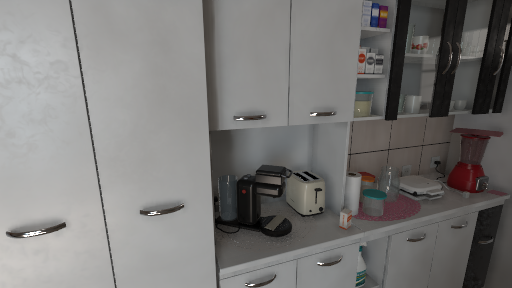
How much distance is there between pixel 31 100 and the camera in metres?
0.624

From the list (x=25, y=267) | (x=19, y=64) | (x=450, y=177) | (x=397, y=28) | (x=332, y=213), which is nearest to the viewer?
(x=19, y=64)

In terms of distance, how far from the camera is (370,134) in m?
1.586

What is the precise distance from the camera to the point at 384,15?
3.652 feet

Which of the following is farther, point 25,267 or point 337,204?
point 337,204

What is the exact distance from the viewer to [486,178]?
1.503 metres

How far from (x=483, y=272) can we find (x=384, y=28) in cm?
170.9

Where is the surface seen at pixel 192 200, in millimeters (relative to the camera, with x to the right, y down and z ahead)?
(-211, 188, 827)

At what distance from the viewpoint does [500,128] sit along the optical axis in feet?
4.984

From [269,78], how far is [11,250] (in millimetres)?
938

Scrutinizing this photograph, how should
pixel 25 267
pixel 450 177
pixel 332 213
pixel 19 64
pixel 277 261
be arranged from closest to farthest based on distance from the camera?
pixel 19 64, pixel 25 267, pixel 277 261, pixel 332 213, pixel 450 177

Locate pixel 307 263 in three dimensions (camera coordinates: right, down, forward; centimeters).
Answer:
(22.1, 51.3, 106.6)

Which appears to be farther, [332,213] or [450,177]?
[450,177]

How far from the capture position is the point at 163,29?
0.692 m

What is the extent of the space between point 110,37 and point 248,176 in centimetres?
74.4

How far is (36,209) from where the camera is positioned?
678mm

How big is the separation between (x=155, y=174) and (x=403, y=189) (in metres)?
1.392

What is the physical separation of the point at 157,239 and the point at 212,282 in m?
0.279

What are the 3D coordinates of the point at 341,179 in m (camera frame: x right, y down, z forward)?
(0.419, 0.174, 1.216)

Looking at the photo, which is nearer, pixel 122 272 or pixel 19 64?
pixel 19 64

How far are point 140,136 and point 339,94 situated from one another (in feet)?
2.630

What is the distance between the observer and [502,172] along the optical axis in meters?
1.528

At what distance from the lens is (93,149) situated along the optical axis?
0.699 m
